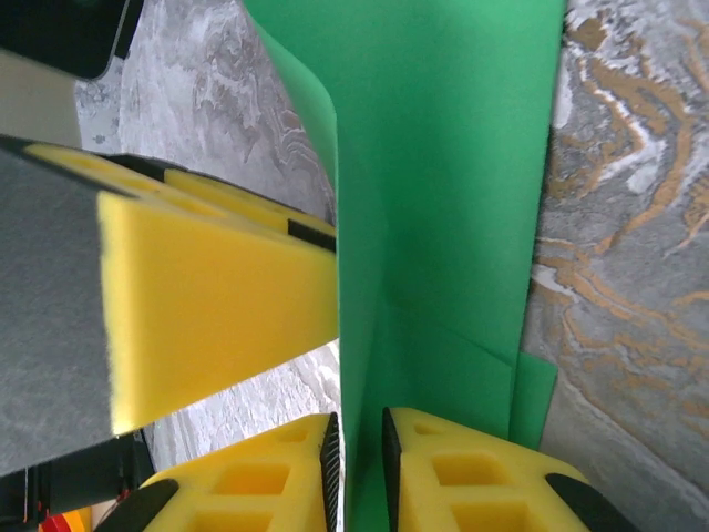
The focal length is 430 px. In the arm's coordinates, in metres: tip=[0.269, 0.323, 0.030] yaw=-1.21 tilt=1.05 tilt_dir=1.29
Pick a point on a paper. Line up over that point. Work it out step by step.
Paper: at (443, 200)
Spot straight below the gripper: (360, 430)
Offset right in the image: about 0.018 m
Offset up in the image: about 0.048 m
Image right, in the arm's axes = (cos(yaw), sin(yaw)) = (cos(-1.21), sin(-1.21)) = (0.353, -0.936)
Image up, in the arm's axes = (-sin(yaw), cos(yaw)) = (0.936, 0.353)
Move = offset right * image right + offset up * image up = 0.018 * (0.353, -0.936) + 0.048 * (0.936, 0.353) = (0.051, 0.000) m
New position = tip + move = (0.269, 0.323) + (0.051, 0.000) = (0.320, 0.323) m
Length of the move = sqrt(0.051^2 + 0.000^2) = 0.051 m
Lined up before the move (within 0.02 m)? 0.051 >= 0.02, so no
